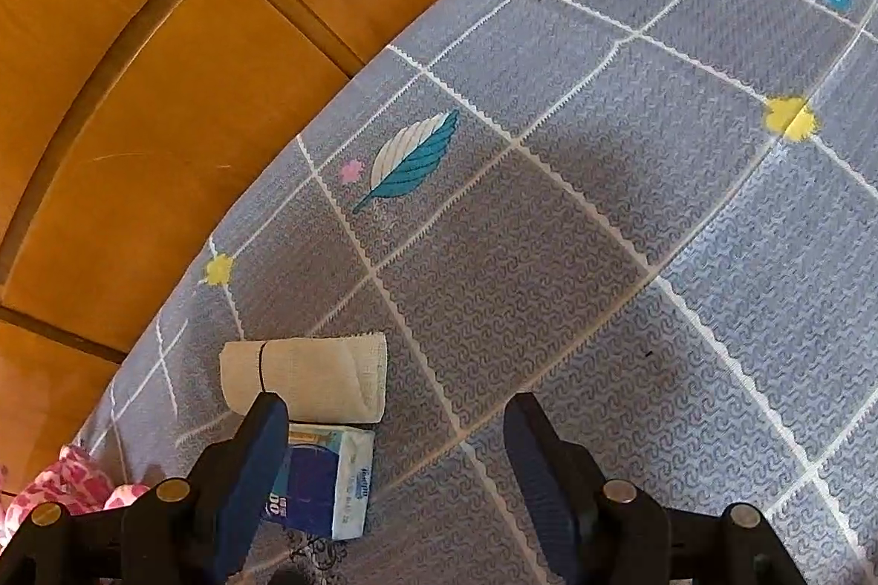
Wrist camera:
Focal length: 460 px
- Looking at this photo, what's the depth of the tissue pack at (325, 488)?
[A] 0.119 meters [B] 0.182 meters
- B
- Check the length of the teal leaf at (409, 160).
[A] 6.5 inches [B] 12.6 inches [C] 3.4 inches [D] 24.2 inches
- C
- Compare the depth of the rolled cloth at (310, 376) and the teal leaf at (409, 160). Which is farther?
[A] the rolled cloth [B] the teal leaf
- B
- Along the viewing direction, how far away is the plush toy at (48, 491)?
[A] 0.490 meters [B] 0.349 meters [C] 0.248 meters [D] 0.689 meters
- C
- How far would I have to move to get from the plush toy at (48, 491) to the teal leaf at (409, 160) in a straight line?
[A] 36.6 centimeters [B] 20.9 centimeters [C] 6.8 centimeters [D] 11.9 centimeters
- A
